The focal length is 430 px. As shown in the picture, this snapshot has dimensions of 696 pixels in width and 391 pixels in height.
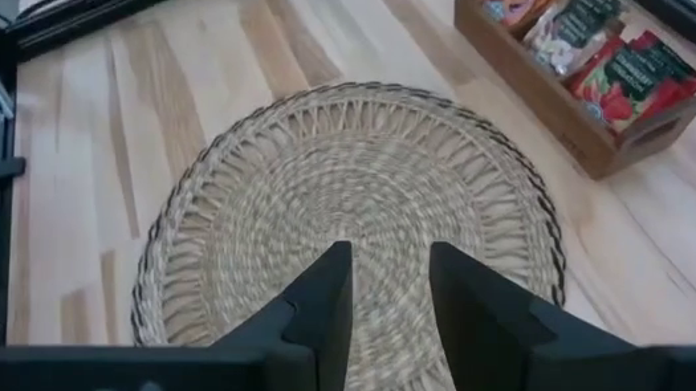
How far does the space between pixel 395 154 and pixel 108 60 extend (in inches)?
17.36

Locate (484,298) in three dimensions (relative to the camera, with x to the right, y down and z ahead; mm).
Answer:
(23, 18, 74)

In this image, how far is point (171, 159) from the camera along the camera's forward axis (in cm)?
47.9

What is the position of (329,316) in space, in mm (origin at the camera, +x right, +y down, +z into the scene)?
(-3, 19, 69)

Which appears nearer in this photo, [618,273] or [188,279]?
[618,273]

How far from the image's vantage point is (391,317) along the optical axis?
343 millimetres

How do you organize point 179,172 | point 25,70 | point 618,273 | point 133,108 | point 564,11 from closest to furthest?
point 618,273 < point 564,11 < point 179,172 < point 133,108 < point 25,70

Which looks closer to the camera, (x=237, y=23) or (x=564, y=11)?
(x=564, y=11)

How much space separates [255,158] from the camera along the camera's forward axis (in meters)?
0.455

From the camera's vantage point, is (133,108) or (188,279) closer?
(188,279)

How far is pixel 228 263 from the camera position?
1.308 feet

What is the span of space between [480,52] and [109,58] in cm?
49.2

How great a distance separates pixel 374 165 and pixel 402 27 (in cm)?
19.8

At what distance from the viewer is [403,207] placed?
390 mm

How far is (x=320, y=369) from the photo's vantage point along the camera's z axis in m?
0.062

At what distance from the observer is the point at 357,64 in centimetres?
49.2

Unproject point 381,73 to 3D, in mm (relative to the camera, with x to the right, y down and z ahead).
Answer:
(37, -137, 479)

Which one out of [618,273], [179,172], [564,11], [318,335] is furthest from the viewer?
[179,172]

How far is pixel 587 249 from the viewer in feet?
1.131

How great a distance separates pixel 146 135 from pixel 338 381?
0.495 m

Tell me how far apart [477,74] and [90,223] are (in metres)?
0.440

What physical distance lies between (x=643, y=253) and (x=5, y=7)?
87.2 cm

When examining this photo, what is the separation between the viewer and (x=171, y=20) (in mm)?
603
